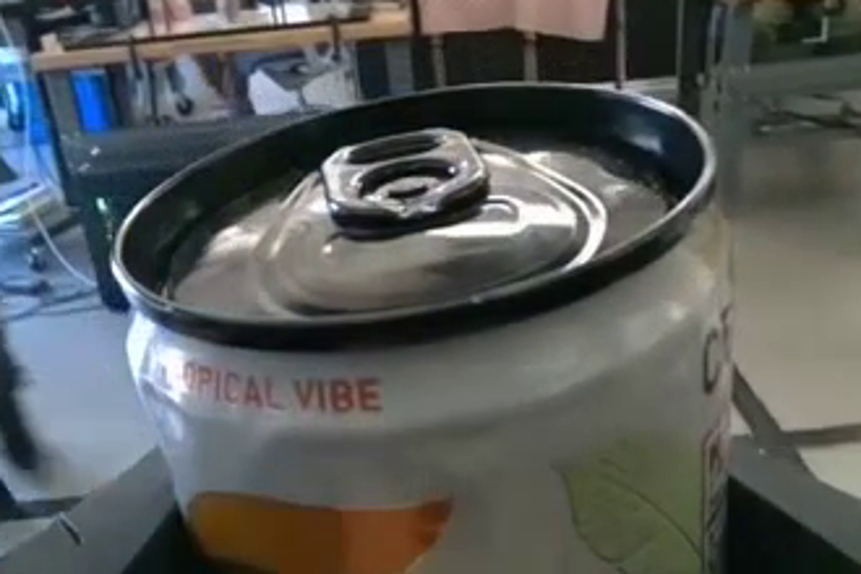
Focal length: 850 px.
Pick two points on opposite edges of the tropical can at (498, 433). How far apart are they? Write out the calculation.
True size ≈ 5.1 cm
Opposite edges: (160, 433), (729, 433)
Apparent size = 729 - 160 = 569 px
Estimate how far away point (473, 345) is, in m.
0.06
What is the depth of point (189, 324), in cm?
7.0
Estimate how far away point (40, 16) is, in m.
3.09
